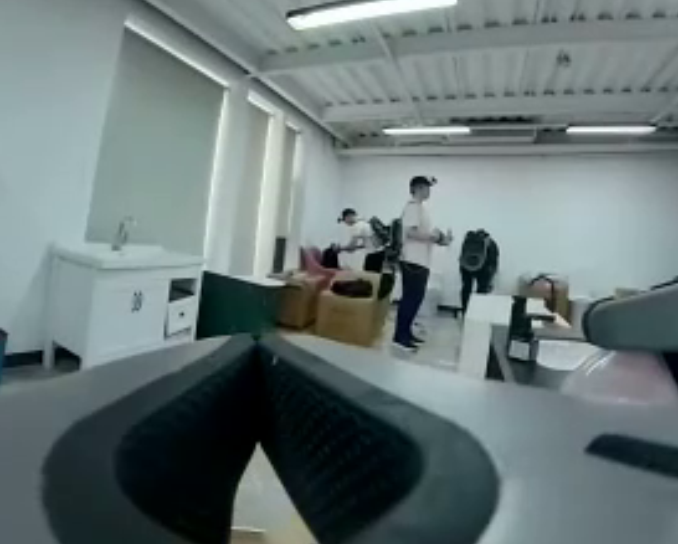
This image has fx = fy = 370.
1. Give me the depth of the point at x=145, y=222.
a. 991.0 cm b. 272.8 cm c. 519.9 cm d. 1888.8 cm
b
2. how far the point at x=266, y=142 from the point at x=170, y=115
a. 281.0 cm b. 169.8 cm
b
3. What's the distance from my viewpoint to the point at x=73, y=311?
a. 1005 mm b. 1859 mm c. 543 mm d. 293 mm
b
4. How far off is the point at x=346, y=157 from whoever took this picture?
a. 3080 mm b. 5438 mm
b
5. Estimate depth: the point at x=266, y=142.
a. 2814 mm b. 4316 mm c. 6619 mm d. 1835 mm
b
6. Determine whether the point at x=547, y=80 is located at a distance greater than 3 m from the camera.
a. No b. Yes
b
